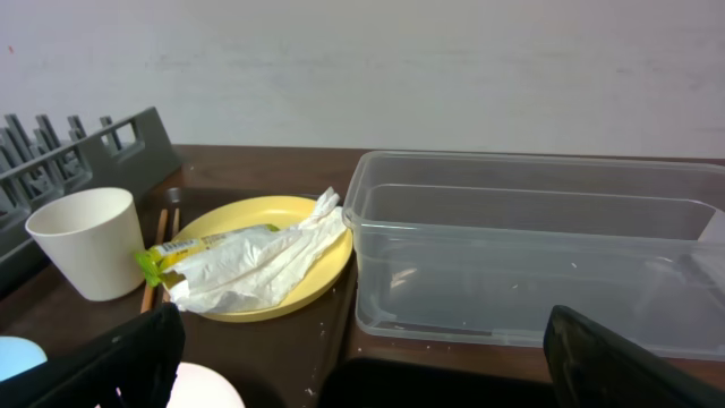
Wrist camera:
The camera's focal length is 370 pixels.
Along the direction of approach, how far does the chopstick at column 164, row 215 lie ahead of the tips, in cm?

32.4

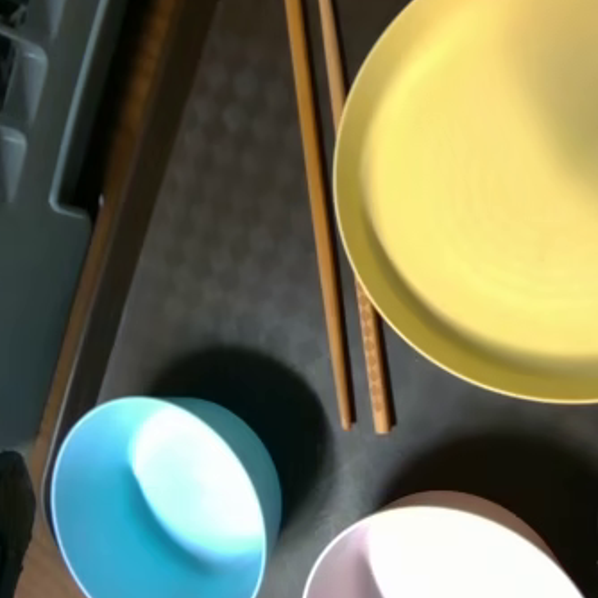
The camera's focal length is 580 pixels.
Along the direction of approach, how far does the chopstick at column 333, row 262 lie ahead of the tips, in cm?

18.6

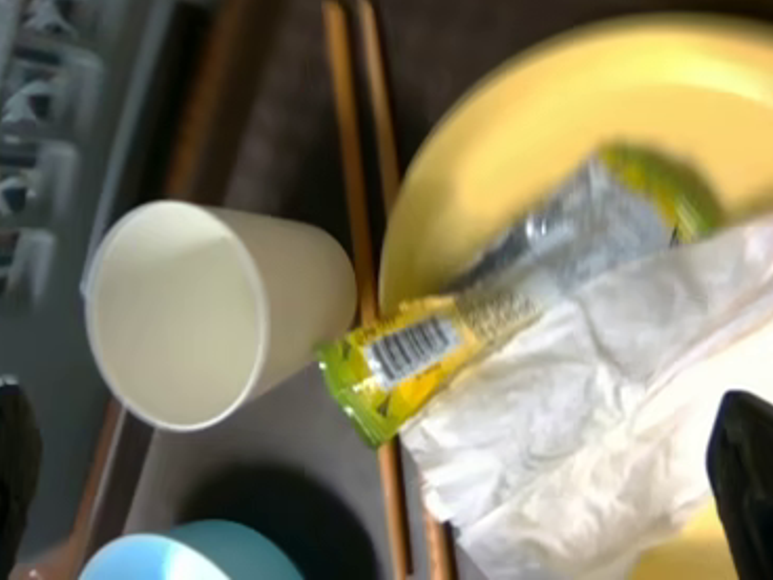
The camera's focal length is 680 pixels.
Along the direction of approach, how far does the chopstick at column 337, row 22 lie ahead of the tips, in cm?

22.2

